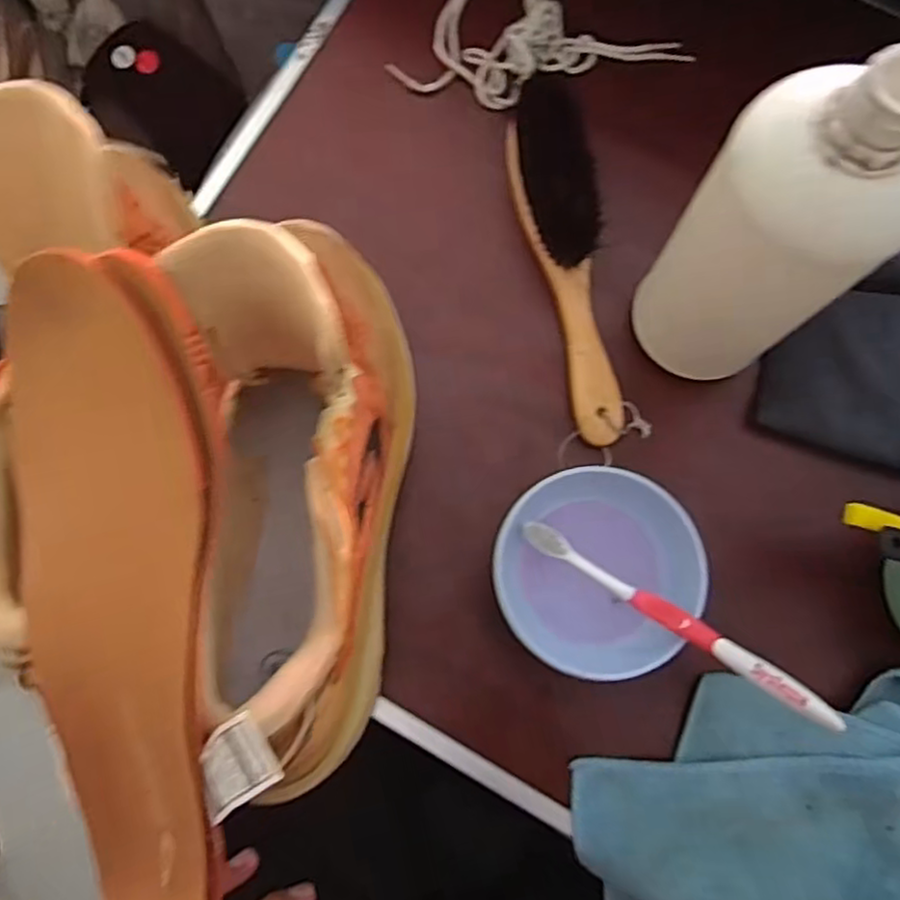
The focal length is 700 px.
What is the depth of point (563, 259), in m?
0.43
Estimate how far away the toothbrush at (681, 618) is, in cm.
37.1
